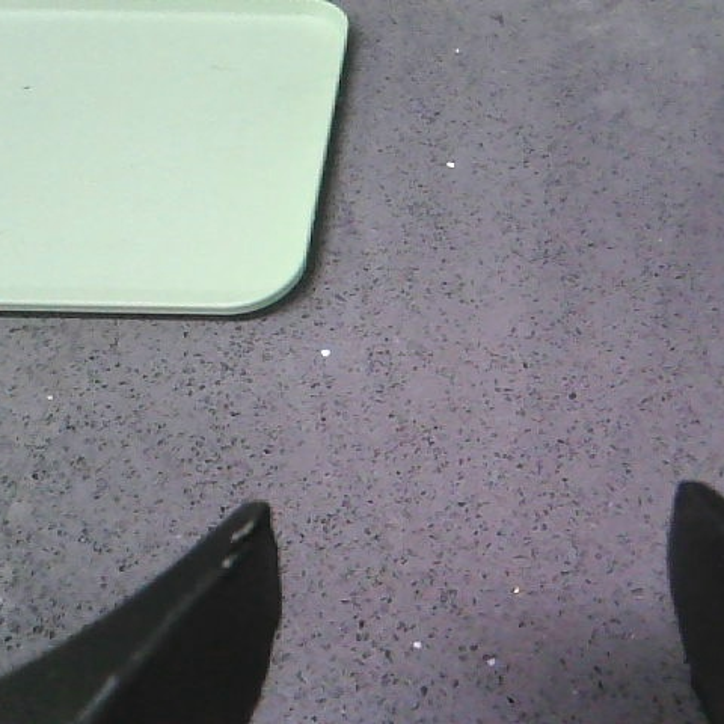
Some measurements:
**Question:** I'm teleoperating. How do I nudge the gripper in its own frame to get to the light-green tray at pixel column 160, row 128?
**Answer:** Left: 18.6 cm; up: 3.5 cm; forward: 35.8 cm.

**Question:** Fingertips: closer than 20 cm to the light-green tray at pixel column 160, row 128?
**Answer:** No.

